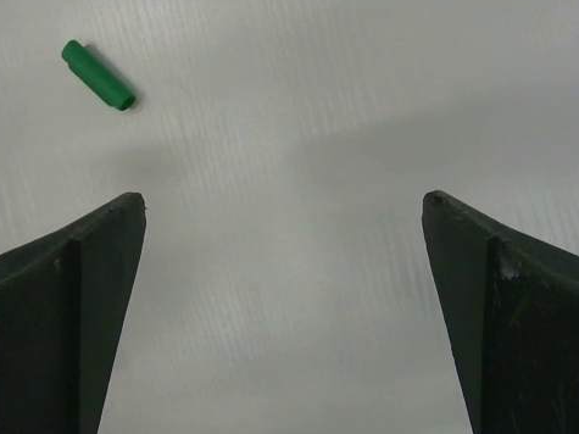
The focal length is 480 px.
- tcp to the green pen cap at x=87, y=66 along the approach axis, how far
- 97 mm or so.
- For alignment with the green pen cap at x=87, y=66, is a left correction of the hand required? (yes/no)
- Yes.
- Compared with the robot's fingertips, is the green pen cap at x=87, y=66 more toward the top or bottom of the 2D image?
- The green pen cap at x=87, y=66 is closer to the top edge than the robot's fingertips.
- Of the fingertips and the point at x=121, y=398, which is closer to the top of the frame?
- The fingertips are nearer the top of the frame than the point at x=121, y=398.
